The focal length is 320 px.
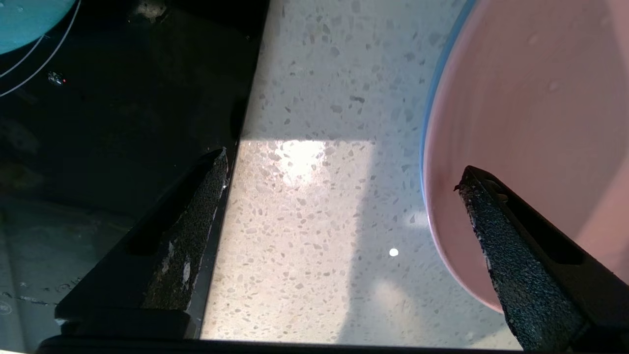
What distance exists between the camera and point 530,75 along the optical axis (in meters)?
0.140

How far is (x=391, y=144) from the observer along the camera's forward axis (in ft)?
0.522

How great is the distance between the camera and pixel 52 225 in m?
0.167

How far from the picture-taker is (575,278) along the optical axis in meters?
0.076

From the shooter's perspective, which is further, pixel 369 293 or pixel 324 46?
pixel 369 293

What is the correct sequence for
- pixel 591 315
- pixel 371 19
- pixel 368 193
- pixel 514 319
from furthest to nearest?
1. pixel 368 193
2. pixel 371 19
3. pixel 514 319
4. pixel 591 315

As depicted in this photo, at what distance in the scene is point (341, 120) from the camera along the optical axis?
151 mm

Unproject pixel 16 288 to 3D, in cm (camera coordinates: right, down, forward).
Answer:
(-17.5, 6.5, 18.6)

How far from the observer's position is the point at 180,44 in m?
0.131

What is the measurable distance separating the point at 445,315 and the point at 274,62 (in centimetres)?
20.2

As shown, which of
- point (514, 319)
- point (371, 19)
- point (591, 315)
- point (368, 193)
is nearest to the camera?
point (591, 315)

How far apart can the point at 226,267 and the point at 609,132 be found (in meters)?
0.214

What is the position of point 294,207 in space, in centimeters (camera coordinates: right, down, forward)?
(-1.2, 1.6, 17.4)

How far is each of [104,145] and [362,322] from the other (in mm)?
190

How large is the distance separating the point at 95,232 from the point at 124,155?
0.172 ft

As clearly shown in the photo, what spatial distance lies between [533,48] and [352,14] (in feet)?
0.256

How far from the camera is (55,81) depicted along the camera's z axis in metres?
0.134

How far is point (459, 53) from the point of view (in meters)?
0.131

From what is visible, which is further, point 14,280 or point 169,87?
point 14,280

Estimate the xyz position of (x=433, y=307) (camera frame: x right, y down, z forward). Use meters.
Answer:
(0.080, 0.089, 0.220)

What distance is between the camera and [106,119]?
14.3 centimetres

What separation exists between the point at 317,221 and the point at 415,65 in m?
0.093

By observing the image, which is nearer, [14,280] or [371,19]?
[371,19]
